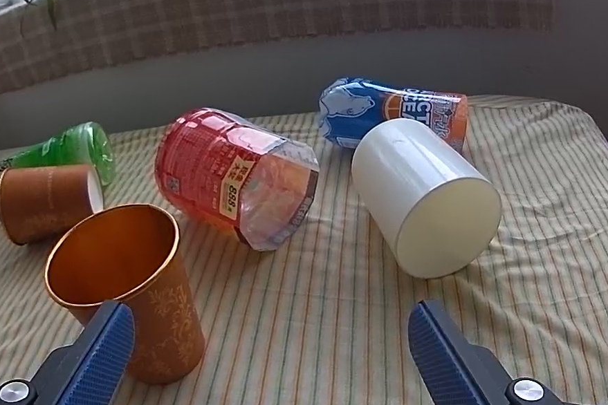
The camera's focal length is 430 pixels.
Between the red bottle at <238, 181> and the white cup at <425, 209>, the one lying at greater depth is the red bottle.
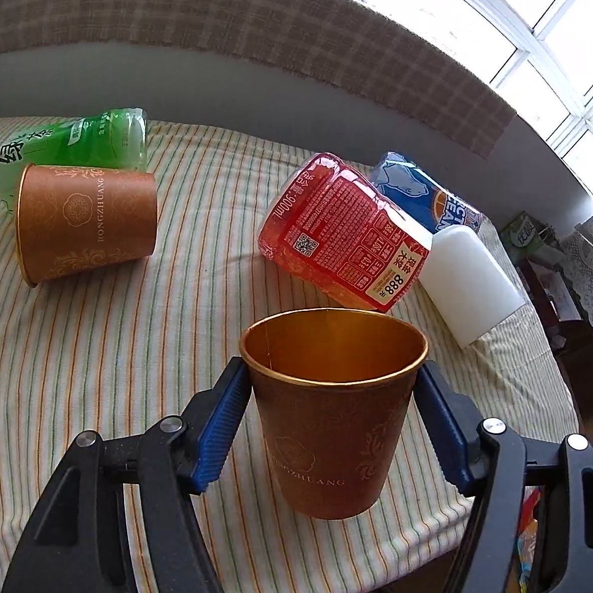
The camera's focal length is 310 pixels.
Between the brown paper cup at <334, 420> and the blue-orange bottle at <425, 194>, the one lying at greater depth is the blue-orange bottle.
